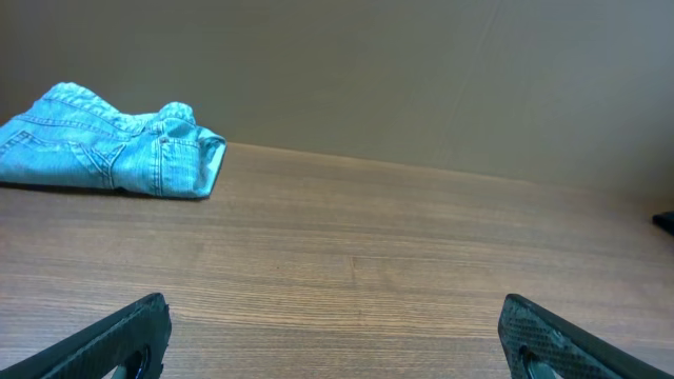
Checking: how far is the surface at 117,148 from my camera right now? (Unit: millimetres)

422 millimetres

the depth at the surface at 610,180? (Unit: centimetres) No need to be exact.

71 centimetres

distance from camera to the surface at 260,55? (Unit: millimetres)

532 millimetres

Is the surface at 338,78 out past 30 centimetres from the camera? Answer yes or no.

yes

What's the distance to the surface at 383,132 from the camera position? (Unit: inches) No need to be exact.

24 inches

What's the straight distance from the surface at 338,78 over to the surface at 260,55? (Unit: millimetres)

128 millimetres

